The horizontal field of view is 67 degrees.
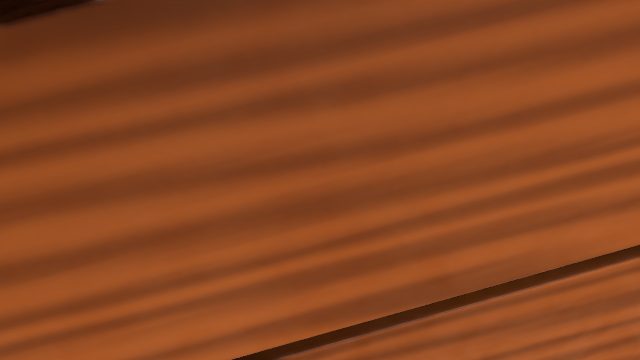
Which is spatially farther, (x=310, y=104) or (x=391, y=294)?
(x=391, y=294)

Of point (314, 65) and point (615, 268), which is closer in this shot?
point (314, 65)

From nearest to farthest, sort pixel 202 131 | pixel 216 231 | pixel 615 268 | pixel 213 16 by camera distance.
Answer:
pixel 213 16, pixel 202 131, pixel 216 231, pixel 615 268

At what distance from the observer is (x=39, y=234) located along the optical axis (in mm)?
185

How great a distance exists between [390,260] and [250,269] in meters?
0.065

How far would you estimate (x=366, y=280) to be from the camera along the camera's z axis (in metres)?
0.232

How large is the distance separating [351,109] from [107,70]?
83mm

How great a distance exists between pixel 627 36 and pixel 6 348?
0.936 ft

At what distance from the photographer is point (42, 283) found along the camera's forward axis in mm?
198

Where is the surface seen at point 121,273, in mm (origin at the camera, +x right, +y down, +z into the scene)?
(-83, 39, 203)

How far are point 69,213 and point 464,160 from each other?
0.156m

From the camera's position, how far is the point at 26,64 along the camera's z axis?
0.150 meters

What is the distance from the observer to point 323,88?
17.2 centimetres

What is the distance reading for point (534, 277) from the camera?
0.866ft

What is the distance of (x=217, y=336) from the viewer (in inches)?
9.27

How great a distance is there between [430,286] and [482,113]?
3.76 inches

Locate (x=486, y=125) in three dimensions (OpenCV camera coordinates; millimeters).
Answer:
(66, -22, 193)

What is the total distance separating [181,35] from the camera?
0.501 ft

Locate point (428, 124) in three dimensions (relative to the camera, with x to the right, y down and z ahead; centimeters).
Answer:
(4.2, -2.1, 18.8)

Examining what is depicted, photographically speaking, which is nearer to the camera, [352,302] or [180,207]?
[180,207]

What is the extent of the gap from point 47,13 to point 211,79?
0.050m

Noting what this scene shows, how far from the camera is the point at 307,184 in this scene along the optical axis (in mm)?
194

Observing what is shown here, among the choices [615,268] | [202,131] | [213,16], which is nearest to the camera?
[213,16]
